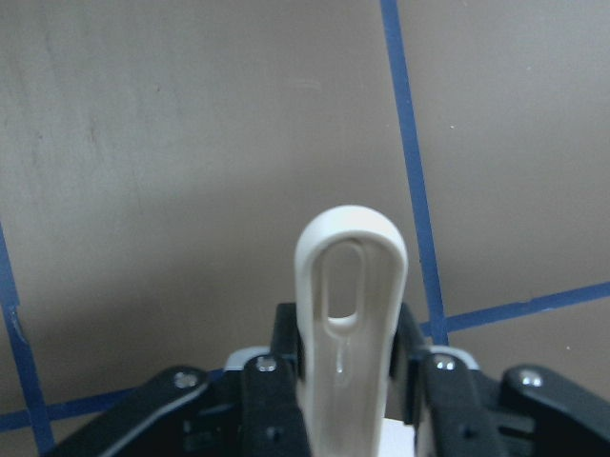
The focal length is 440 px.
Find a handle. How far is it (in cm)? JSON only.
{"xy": [341, 389], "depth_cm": 16.5}
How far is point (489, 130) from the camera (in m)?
0.27
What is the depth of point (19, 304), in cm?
24.1
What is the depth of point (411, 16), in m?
0.26
